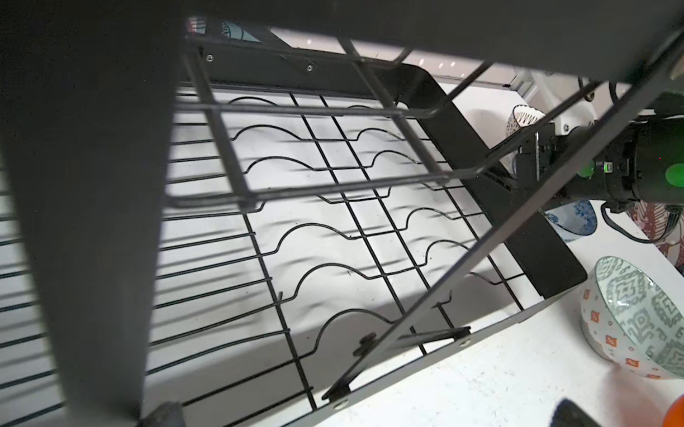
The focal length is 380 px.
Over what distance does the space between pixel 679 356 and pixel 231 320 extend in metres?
0.420

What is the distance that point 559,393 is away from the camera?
32.5 centimetres

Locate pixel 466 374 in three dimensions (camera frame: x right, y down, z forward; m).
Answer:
(0.101, 0.121, 0.301)

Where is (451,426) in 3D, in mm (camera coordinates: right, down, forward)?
(79, 143, 271)

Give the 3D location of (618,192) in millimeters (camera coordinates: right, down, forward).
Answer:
(203, -15, 264)

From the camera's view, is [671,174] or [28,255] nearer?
[28,255]

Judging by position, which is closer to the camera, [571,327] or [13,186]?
[13,186]

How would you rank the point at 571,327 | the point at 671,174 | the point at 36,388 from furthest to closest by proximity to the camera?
the point at 571,327
the point at 671,174
the point at 36,388

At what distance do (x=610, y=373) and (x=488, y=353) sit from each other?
15.3cm

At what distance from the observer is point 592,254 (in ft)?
1.587

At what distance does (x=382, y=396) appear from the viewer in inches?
10.44

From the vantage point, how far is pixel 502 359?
0.324 meters

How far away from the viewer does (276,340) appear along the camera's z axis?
0.259m

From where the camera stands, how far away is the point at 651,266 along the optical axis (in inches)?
20.76

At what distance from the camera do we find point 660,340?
1.231 ft

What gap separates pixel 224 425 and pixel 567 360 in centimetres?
31.2

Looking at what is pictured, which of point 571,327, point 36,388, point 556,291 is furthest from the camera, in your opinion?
point 571,327

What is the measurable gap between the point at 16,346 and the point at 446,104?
412 millimetres

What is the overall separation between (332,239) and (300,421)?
135 mm

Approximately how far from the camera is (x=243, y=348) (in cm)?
24.9

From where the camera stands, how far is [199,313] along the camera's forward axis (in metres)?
0.250

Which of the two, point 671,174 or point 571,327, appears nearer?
point 671,174
